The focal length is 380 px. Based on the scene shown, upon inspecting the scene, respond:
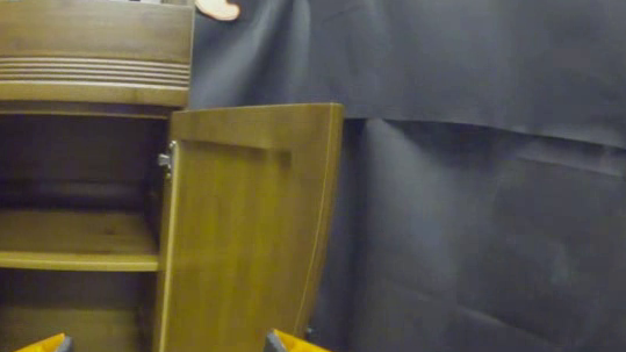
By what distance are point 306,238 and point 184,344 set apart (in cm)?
28.2

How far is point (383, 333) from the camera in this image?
0.906 meters

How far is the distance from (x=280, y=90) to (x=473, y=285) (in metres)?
0.850

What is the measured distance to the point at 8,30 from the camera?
0.936 feet

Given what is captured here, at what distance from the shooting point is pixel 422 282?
2.790 ft

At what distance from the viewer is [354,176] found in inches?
42.23

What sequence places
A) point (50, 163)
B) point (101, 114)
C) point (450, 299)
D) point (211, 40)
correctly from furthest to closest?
point (211, 40), point (450, 299), point (50, 163), point (101, 114)

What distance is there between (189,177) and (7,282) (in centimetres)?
63.5

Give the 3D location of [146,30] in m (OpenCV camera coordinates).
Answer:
(-0.182, -0.203, 0.380)

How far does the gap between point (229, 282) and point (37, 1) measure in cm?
41.9

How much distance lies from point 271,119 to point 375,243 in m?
0.794

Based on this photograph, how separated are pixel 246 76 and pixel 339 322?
886 mm

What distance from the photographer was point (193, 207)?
364 mm

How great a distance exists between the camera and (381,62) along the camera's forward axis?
974 mm

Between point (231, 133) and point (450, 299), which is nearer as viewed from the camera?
point (231, 133)

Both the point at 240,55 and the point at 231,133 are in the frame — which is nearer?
the point at 231,133

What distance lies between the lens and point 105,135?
67.9cm

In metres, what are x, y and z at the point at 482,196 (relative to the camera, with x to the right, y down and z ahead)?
(0.388, 0.043, 0.766)

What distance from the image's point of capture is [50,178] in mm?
618

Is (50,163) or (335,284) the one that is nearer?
(50,163)

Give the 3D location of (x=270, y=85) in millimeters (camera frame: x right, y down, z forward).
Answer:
(-122, -324, 1144)

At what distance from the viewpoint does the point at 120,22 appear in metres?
0.361

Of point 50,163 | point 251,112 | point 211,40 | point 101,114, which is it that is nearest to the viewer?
point 251,112
